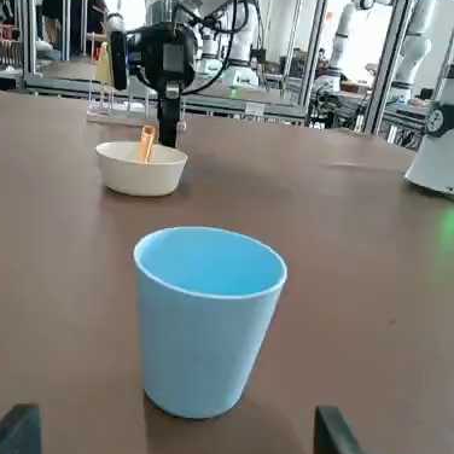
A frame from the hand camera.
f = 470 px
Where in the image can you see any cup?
column 205, row 321
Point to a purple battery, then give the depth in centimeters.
Not in frame.
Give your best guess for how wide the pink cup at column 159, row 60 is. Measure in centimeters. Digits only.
No pink cup in view.
